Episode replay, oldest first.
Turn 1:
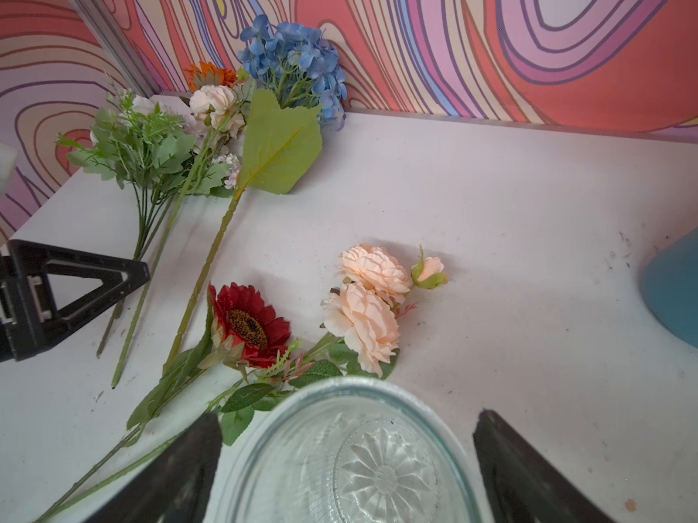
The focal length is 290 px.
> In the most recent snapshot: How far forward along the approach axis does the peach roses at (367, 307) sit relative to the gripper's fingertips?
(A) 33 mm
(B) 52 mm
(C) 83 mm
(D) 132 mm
(D)
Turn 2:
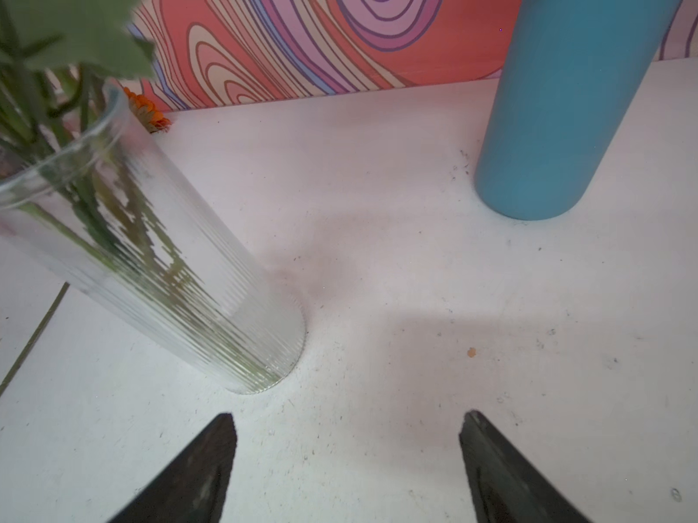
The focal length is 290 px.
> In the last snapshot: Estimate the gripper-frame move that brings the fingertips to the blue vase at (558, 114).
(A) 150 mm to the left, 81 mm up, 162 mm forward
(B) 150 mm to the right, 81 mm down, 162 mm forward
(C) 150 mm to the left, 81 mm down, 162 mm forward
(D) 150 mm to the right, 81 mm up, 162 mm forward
(D)
